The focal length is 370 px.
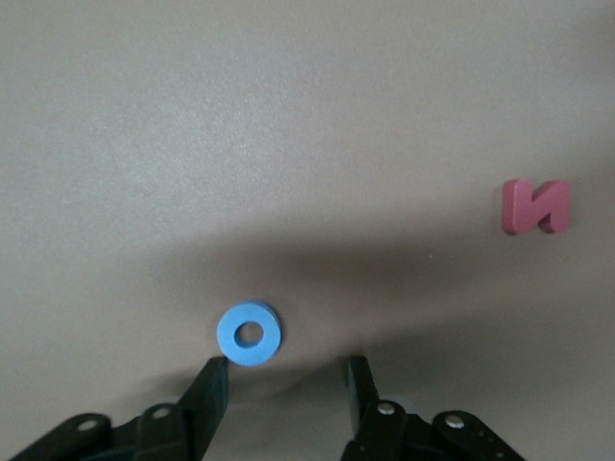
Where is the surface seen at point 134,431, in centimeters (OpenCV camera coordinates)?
(-5.3, 6.0, 11.2)

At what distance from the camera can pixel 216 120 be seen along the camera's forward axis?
0.15 m

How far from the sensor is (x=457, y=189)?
159 millimetres

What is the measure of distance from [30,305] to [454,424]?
16.1 cm

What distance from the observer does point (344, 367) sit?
0.16m

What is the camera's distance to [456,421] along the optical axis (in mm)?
104

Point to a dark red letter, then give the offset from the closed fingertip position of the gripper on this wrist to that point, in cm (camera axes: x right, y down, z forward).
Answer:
(534, 206), offset (10.4, -7.4, -1.0)

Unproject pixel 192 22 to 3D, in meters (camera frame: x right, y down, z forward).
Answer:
(-0.047, -0.084, 0.146)

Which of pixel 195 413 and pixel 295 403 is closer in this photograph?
pixel 195 413

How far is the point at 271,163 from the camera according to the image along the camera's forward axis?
152 millimetres

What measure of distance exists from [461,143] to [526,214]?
40mm

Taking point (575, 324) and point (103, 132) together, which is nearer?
point (103, 132)

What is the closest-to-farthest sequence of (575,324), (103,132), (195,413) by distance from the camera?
1. (195,413)
2. (103,132)
3. (575,324)

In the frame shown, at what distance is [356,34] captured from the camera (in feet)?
0.50

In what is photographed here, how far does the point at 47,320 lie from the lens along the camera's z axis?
5.88 inches

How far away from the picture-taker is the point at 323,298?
6.22 inches

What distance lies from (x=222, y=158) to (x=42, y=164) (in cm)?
7.0
